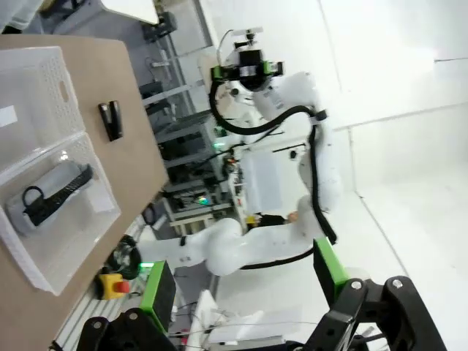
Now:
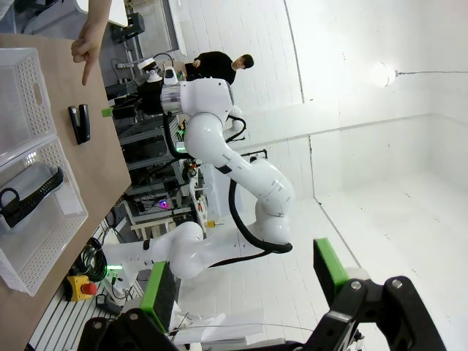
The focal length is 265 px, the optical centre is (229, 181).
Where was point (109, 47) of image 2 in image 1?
[142, 47]
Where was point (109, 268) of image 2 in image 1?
[143, 265]
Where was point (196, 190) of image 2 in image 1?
[235, 186]
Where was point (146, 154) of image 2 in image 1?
[185, 151]
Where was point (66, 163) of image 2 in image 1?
[95, 160]
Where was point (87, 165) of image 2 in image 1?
[120, 162]
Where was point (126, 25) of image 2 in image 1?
[156, 23]
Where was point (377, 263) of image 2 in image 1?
[418, 259]
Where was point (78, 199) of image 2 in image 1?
[110, 197]
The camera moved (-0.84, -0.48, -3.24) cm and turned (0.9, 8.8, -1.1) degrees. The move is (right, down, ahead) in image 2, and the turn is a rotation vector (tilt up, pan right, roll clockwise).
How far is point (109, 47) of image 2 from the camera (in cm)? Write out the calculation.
Same point in image 1: (142, 47)
Lens distortion: too large to triangulate
Depth by eye ~ 246.0 cm
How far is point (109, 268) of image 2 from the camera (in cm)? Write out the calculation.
Same point in image 1: (143, 265)
Lens distortion: too large to triangulate
Depth by eye ~ 86.1 cm
